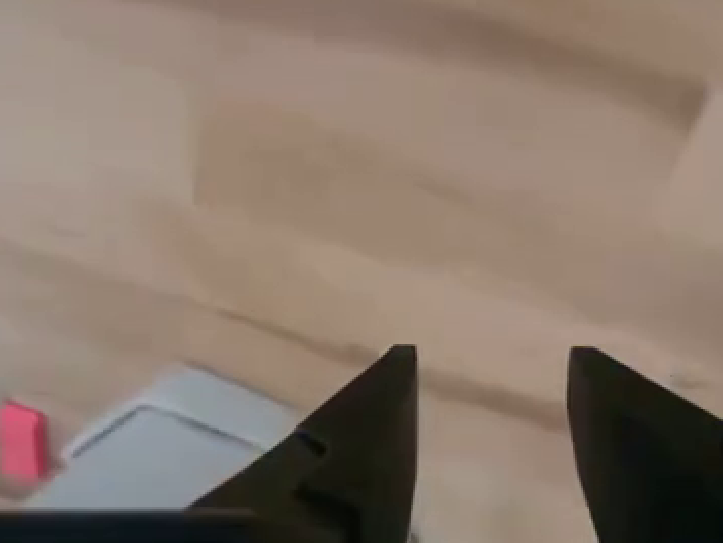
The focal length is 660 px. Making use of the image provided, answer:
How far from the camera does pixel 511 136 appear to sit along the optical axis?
200mm

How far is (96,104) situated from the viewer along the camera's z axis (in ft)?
0.769

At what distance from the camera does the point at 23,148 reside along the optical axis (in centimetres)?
25.3

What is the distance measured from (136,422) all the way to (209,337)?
46mm

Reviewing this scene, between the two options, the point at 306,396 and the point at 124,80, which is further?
the point at 306,396

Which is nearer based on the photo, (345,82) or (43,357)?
(345,82)

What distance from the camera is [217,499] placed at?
6.3cm

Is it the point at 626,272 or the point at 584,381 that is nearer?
the point at 584,381

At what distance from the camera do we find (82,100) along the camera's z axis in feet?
0.772

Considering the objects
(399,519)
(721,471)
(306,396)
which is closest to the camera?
(721,471)

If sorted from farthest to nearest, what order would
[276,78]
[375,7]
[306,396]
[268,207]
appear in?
[306,396], [268,207], [276,78], [375,7]

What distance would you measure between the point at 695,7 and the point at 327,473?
0.165 m

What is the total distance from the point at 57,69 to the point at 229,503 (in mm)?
212

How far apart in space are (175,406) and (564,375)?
6.27 inches

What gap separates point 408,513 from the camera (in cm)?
9.2

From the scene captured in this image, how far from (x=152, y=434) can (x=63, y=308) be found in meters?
0.067

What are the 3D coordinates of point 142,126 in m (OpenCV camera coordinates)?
(-0.074, -0.050, 0.234)

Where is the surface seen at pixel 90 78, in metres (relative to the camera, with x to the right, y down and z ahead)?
(-0.090, -0.065, 0.229)

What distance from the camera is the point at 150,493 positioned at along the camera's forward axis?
0.833 ft

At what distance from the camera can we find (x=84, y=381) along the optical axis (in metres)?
0.318

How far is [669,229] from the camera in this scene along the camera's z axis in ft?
0.661

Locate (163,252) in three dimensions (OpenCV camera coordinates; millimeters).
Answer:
(-75, -8, 263)
